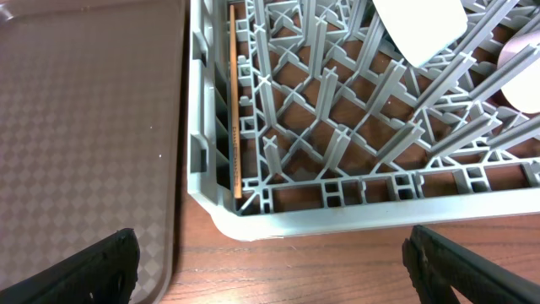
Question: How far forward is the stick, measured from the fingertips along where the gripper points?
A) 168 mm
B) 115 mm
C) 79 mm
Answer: A) 168 mm

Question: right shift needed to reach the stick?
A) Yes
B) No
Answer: B) No

